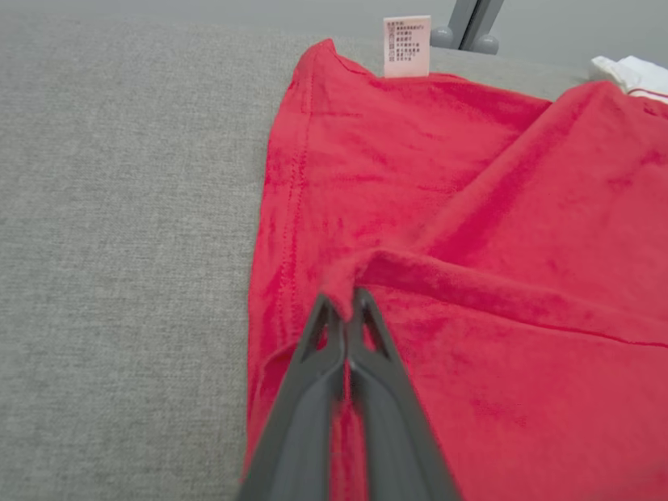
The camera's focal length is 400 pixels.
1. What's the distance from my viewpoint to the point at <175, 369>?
128 millimeters
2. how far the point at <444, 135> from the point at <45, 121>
196 millimeters
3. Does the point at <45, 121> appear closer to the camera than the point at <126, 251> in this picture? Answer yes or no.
no
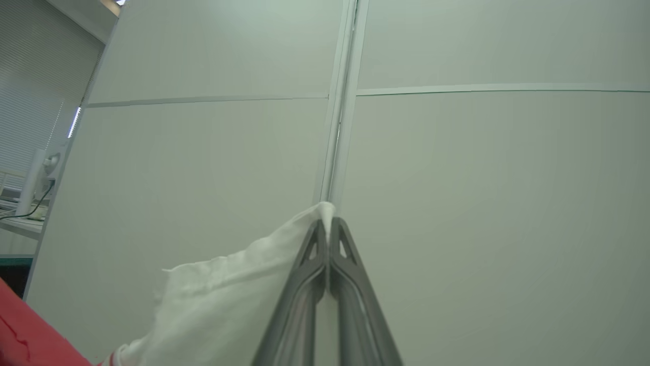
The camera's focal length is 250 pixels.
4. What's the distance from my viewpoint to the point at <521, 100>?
476 millimeters
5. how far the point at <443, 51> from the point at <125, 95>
868 millimeters
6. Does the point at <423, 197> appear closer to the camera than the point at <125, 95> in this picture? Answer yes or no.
yes
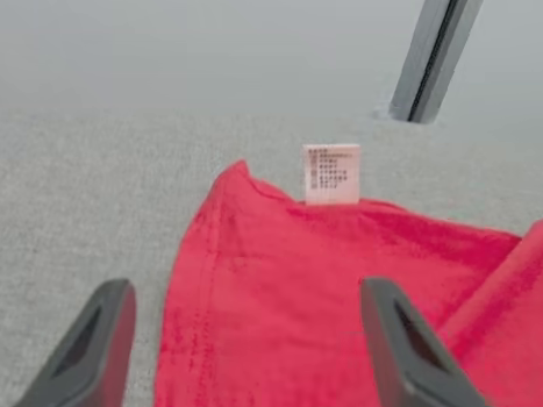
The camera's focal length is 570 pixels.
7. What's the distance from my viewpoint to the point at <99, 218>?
263 millimeters
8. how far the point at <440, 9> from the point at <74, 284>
631 millimeters
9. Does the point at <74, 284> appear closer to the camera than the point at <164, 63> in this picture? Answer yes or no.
yes
